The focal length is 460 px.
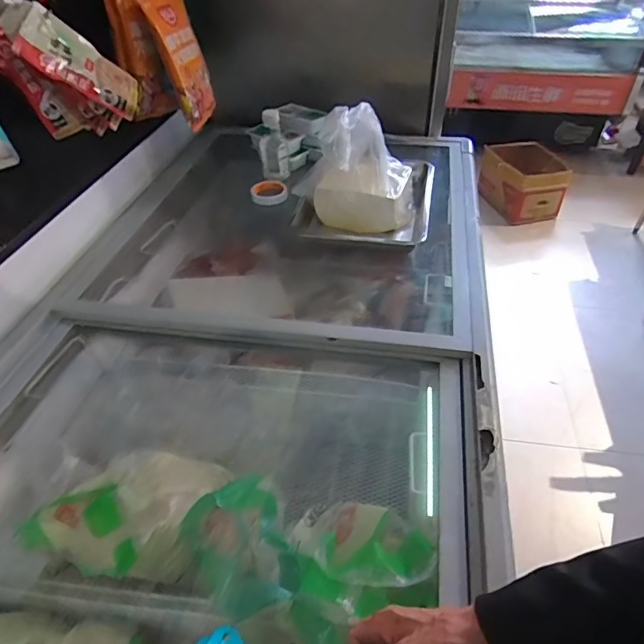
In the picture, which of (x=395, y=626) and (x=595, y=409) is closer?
(x=395, y=626)

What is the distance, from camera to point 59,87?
80.0 centimetres

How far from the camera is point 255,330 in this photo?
32.06 inches

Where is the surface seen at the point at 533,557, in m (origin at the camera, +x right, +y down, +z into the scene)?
(0.657, 0.733, 1.350)

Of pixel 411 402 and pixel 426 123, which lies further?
pixel 426 123

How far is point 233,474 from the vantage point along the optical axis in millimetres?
845

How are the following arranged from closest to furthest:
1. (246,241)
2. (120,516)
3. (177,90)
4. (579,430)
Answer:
(120,516), (177,90), (246,241), (579,430)

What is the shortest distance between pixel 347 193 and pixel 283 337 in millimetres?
368

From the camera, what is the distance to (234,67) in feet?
5.320

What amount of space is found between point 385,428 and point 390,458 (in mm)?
57

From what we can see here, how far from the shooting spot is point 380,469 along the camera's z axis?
851 millimetres

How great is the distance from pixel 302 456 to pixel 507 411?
108.8cm

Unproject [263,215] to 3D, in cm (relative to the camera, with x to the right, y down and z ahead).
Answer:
(-17.3, -32.0, 145.3)

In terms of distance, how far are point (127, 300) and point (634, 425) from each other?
194.9 centimetres

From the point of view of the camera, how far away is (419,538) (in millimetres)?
576

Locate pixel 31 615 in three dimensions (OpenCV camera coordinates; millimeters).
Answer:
(-423, 430, 669)

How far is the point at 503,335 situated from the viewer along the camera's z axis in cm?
199.0

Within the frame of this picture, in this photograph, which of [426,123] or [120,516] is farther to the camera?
[426,123]

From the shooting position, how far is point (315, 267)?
3.678ft

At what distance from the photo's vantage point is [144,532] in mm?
605

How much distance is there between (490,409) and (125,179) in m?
1.027

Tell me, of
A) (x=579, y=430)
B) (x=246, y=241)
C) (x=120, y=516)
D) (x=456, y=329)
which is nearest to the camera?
(x=120, y=516)

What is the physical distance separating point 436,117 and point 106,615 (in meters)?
1.560
